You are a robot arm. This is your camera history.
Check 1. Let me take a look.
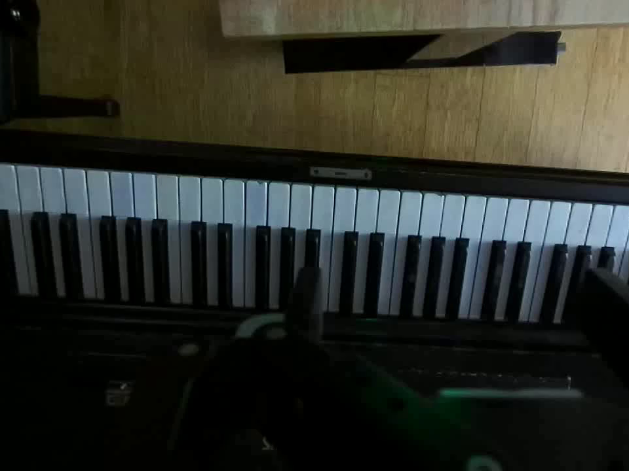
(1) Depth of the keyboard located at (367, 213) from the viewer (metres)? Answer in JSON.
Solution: {"estimate_m": 0.523}
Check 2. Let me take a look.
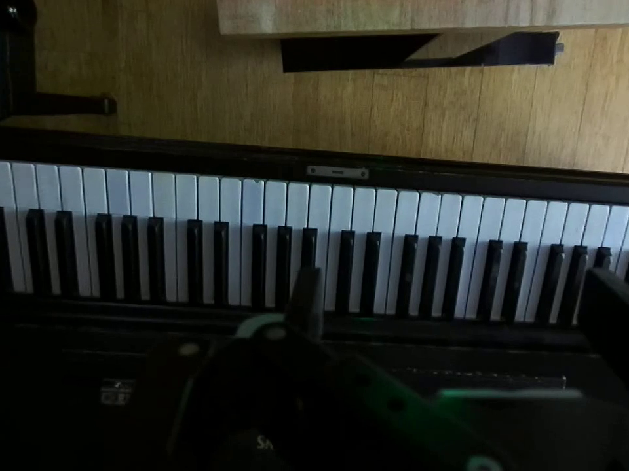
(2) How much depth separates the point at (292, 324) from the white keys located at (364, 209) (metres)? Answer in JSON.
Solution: {"estimate_m": 0.399}
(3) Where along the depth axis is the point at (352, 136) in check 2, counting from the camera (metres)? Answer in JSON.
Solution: {"estimate_m": 1.269}
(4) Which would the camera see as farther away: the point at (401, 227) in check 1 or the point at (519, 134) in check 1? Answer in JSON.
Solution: {"estimate": "point at (519, 134) in check 1"}
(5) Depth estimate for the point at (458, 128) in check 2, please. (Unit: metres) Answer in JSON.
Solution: {"estimate_m": 1.248}
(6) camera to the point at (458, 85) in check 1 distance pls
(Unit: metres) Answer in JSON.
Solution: {"estimate_m": 1.217}
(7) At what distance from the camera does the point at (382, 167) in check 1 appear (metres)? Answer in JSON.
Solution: {"estimate_m": 0.507}
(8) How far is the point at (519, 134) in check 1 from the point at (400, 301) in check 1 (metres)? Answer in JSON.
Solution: {"estimate_m": 0.896}
